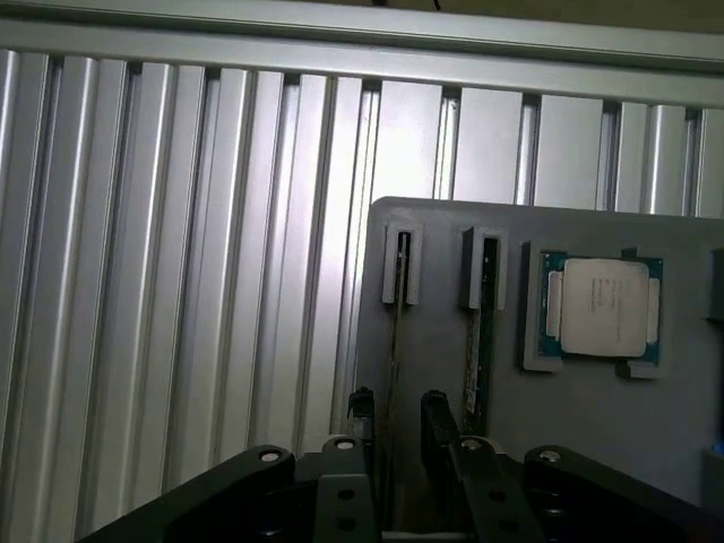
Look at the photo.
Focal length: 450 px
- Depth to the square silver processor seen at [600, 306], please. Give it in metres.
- About 0.192 m.
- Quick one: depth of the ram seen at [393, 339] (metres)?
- About 0.193 m.
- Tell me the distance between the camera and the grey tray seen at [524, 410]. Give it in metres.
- About 0.204 m.
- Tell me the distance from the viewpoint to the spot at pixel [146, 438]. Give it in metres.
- About 0.215 m.
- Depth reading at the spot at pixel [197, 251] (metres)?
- About 0.221 m.
